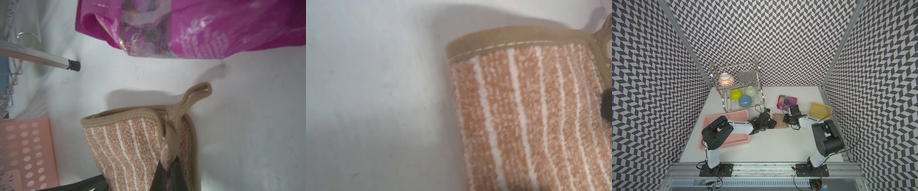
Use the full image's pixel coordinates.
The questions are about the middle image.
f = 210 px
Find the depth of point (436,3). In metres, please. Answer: I'd say 0.116 metres.
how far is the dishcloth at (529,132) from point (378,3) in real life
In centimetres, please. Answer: It comes to 9.2 centimetres.
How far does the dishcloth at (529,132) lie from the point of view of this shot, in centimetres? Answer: Close to 10.1 centimetres.
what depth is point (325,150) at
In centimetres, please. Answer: The camera is 9.6 centimetres from point (325,150).
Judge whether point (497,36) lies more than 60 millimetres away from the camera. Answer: yes
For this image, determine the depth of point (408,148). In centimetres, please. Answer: It's about 10.4 centimetres away.
